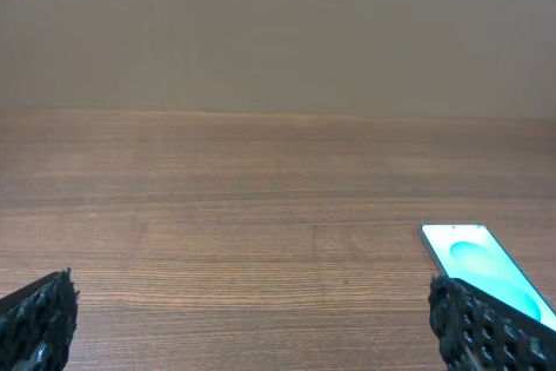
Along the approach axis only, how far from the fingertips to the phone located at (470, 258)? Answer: It's 8.1 in.
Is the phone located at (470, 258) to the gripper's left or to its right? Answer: right
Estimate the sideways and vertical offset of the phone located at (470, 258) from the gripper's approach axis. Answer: You'd move 7.6 in to the right and 6.5 in down.
